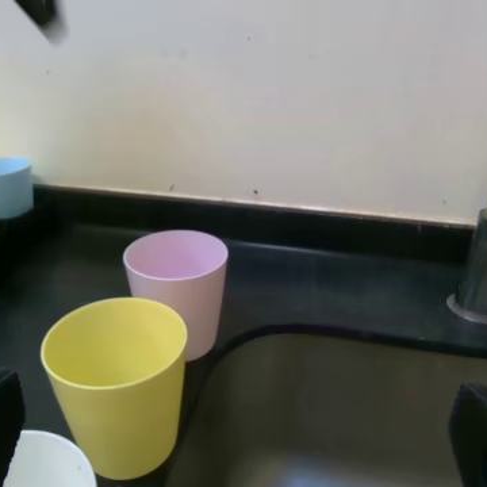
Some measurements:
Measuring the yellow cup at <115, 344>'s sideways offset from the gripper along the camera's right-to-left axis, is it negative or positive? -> Positive
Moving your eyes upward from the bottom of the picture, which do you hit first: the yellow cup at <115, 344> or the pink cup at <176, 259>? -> The yellow cup
